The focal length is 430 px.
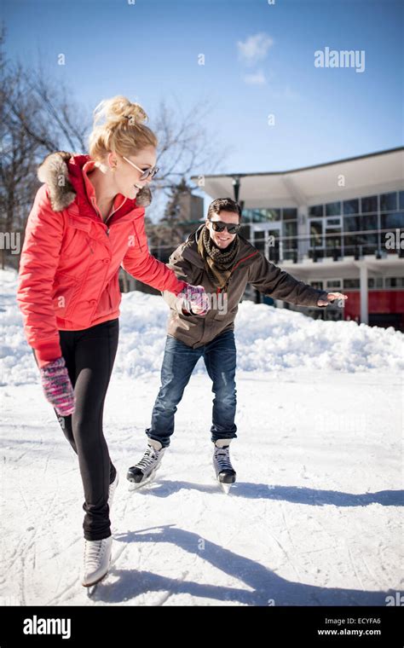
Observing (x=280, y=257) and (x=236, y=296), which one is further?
(x=280, y=257)

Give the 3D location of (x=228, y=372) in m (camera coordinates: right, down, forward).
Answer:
(0.17, 0.31, 2.78)

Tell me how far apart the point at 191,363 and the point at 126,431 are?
1275 mm

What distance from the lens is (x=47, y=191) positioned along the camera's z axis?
64.8 inches

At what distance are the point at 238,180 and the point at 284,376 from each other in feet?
32.3

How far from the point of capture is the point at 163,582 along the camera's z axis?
175cm

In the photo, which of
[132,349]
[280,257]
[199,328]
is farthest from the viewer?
[280,257]

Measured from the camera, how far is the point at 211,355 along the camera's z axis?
2834 mm

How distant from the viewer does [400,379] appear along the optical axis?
5.94 m

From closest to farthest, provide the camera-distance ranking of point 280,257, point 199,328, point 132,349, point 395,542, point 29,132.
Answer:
point 395,542 → point 199,328 → point 132,349 → point 29,132 → point 280,257

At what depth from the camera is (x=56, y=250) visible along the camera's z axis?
64.5 inches

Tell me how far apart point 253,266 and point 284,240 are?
63.6ft

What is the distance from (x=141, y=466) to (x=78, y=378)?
1118 millimetres

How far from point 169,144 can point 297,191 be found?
6550 mm

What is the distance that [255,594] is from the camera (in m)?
1.69

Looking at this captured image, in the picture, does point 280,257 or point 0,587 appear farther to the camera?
point 280,257

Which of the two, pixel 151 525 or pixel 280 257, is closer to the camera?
pixel 151 525

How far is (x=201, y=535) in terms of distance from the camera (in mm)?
2115

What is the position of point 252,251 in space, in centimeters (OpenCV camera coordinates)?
(33, -47, 281)

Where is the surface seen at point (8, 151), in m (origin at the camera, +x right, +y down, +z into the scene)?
(-7.04, -6.30, 15.63)

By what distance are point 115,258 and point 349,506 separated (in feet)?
6.13

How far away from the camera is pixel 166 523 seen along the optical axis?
2227mm

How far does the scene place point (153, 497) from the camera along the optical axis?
8.26 ft
